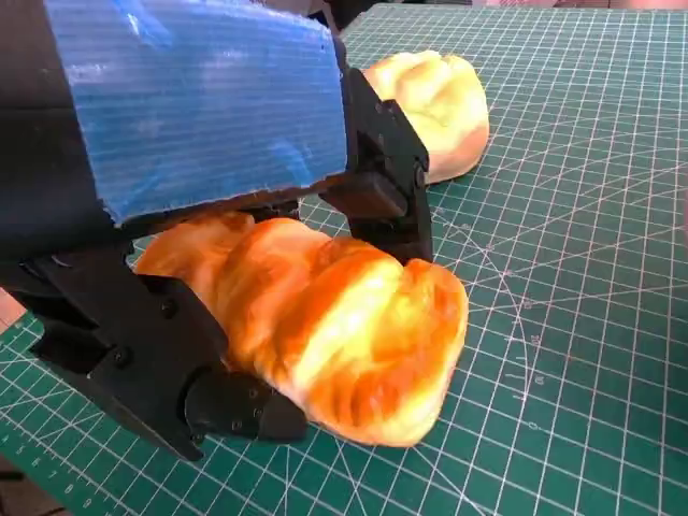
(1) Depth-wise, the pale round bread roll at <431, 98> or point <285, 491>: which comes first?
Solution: point <285, 491>
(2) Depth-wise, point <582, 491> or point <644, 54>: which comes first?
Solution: point <582, 491>
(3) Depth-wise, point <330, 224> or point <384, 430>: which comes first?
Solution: point <384, 430>
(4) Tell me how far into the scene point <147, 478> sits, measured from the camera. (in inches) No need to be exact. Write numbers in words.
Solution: five inches
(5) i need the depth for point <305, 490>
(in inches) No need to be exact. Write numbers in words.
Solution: five inches
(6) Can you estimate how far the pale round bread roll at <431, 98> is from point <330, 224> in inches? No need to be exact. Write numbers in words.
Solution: three inches
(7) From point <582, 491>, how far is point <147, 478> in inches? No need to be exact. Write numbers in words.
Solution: five inches
